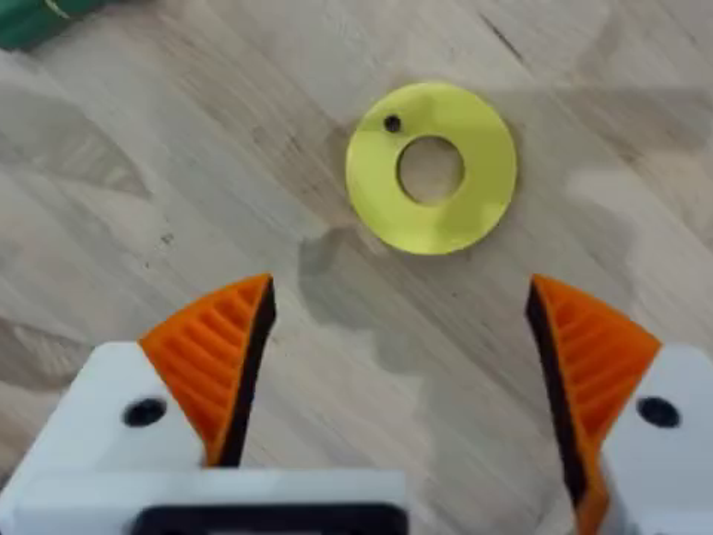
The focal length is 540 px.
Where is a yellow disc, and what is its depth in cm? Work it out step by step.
Location: (431, 167)
Opposite edges: (346, 168), (516, 168)
Span in pixels = 516 − 346 = 170 px
True span ≈ 8.8 cm
Distance = focal length × true span ÷ span in pixels = 540 × 8.8 ÷ 170 = 28.0 cm
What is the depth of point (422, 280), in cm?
31.5
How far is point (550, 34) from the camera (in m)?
0.276
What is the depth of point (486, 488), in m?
0.347
